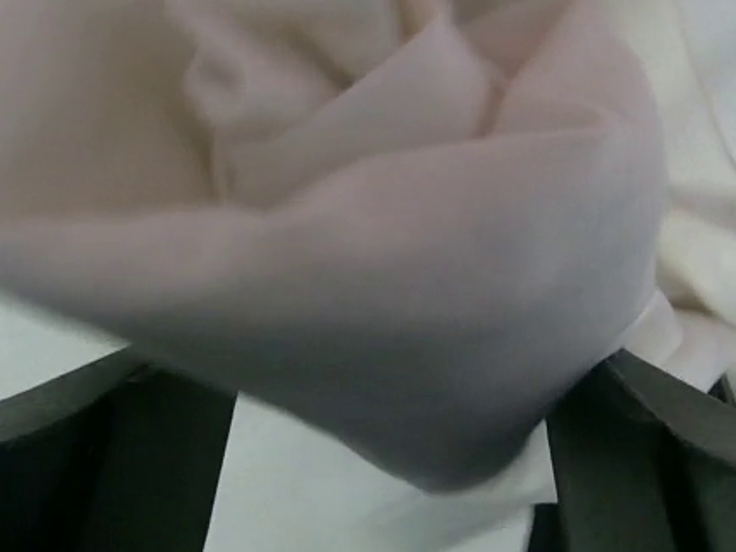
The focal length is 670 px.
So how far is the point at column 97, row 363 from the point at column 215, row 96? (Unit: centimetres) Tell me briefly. Estimated: 4.6 cm.
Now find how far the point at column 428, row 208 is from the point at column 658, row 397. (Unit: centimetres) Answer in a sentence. That's roughly 4.1 cm.
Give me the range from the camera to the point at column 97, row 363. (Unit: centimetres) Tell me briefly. Around 10.5 cm.
